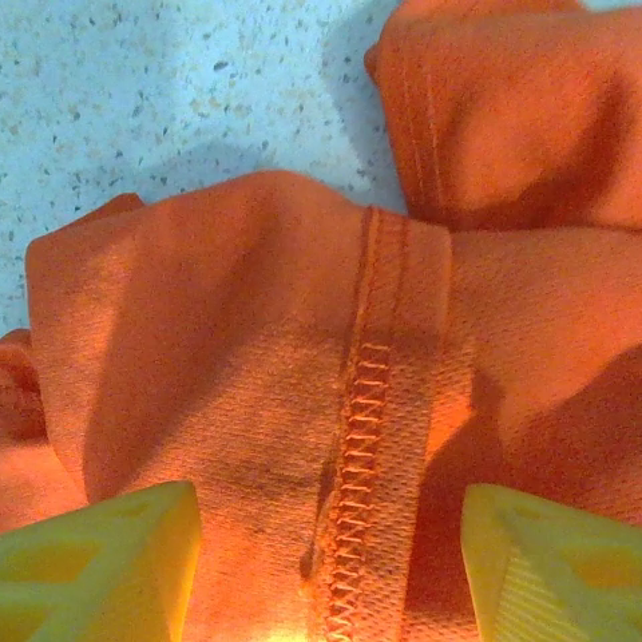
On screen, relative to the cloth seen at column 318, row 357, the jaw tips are lower.
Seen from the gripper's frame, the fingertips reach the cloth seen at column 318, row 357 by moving 0.2cm left, 1.9cm up and 2.2cm forward.
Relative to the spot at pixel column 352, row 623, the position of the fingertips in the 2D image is higher.
